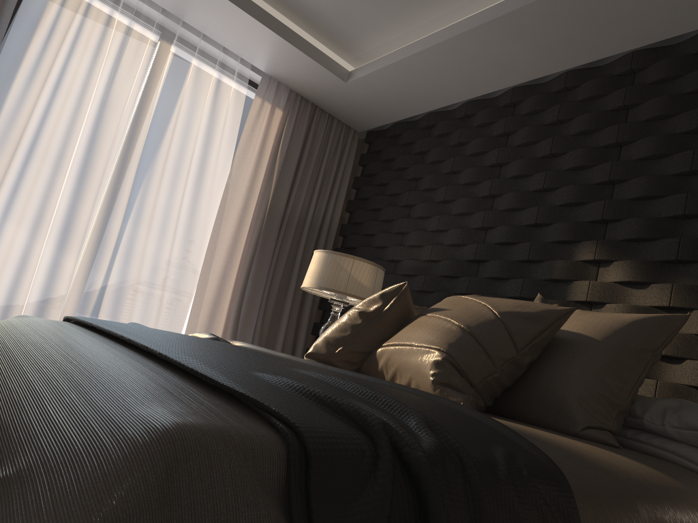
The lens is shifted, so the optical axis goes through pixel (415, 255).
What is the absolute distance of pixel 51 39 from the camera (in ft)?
10.9

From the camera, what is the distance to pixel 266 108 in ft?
14.2

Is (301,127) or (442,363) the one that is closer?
(442,363)

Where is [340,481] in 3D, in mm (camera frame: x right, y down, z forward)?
(-94, 284, 753)

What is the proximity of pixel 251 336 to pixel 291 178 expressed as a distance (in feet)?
3.91

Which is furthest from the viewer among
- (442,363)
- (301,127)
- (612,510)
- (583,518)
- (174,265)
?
(301,127)

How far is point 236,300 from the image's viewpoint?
4.10m

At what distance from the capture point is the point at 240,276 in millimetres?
4160

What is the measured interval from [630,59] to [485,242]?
121 cm

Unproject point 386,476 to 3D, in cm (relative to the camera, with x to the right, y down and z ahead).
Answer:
(-4, 29, 78)

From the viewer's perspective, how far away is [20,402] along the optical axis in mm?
845

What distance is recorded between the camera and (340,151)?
482 cm

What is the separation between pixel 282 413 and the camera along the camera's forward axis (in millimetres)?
793

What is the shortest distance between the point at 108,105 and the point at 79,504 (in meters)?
3.50

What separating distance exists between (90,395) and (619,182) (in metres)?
2.54

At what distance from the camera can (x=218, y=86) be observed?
13.4ft

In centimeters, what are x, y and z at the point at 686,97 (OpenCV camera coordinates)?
(122, -71, 270)

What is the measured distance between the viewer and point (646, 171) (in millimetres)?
2754

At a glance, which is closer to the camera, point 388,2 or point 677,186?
point 677,186

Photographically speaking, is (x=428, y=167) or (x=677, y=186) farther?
(x=428, y=167)

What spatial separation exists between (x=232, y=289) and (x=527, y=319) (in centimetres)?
274

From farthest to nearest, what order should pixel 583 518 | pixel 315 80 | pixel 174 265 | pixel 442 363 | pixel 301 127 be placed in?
1. pixel 301 127
2. pixel 315 80
3. pixel 174 265
4. pixel 442 363
5. pixel 583 518

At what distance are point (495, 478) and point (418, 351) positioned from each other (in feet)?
3.06
